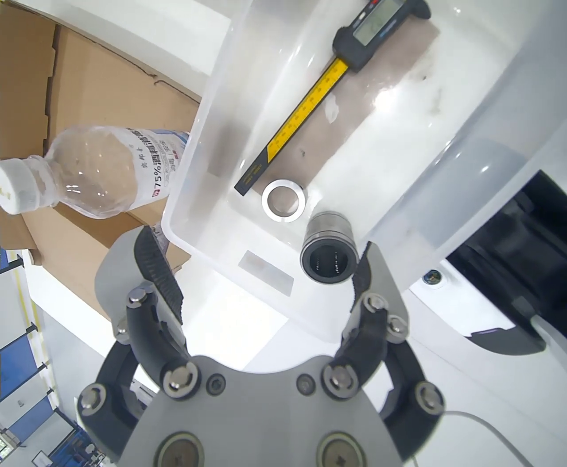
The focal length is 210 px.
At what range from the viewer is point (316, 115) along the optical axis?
0.680 feet

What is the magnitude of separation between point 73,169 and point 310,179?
0.663 feet

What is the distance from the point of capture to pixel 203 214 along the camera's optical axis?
0.257m

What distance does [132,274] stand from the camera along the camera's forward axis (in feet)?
0.301

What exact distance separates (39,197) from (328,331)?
233 millimetres

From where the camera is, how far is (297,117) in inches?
8.10

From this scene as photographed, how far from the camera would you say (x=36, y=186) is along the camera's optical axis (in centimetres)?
11.0

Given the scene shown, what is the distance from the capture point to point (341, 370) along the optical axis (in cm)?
6.1

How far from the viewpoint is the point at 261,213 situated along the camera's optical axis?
10.54 inches

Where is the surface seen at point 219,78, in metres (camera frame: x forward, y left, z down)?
(0.133, 0.032, -0.102)

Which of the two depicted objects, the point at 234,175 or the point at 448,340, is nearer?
the point at 234,175

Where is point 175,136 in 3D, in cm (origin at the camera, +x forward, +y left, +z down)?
(20.4, 9.0, -9.7)

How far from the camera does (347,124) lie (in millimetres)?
204

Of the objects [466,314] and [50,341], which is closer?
[466,314]

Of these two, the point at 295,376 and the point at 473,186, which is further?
the point at 473,186

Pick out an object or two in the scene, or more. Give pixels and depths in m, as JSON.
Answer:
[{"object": "metal cylinder", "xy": [328, 251], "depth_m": 0.194}, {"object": "tray", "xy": [208, 115], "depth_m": 0.146}]

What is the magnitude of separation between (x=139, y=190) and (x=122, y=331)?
115mm

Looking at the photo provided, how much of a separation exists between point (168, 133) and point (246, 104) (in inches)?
3.32
